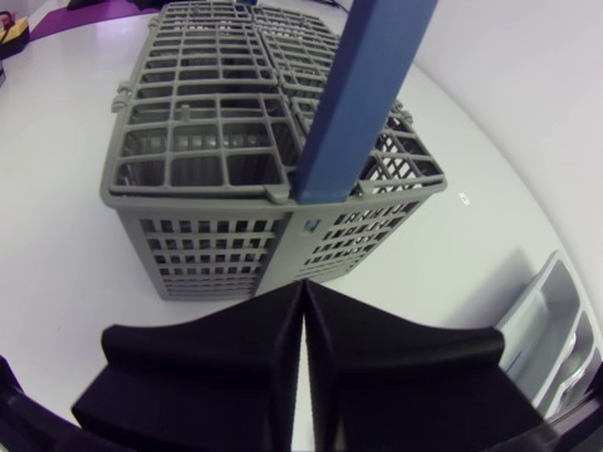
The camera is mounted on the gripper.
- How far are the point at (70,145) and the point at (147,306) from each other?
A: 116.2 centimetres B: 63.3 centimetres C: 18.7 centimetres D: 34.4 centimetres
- C
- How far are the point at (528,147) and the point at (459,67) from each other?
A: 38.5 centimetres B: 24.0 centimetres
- B
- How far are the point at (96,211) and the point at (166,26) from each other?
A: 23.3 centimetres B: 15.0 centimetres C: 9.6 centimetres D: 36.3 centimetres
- B
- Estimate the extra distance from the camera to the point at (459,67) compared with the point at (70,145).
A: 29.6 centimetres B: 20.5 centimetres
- A
